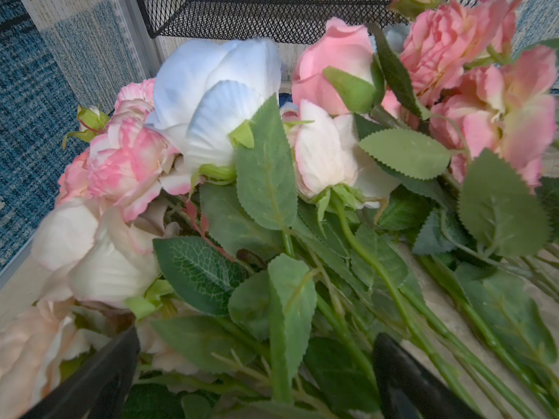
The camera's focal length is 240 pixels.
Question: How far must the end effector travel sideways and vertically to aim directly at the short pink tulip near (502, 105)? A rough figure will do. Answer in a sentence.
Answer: To aim the arm at the short pink tulip near (502, 105), jog it 129 millimeters to the right and 76 millimeters up.

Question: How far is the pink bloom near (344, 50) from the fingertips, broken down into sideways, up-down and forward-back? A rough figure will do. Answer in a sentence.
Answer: The end effector reaches the pink bloom near (344, 50) with its fingertips after moving 53 millimeters to the right, 103 millimeters up and 109 millimeters forward.

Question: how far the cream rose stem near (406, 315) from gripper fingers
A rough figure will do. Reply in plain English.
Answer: Distance from the fingertips to the cream rose stem near (406, 315): 76 millimeters.

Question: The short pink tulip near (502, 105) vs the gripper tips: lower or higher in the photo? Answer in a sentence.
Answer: In the photo, the short pink tulip near (502, 105) appears higher than the gripper tips.

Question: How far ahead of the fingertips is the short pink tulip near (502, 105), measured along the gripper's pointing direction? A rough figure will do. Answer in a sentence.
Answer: Along the gripper's pointing direction, the short pink tulip near (502, 105) lies ahead of the fingertips by 74 millimeters.

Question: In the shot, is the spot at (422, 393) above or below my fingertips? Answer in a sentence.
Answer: The spot at (422, 393) appears below the fingertips in the shot.

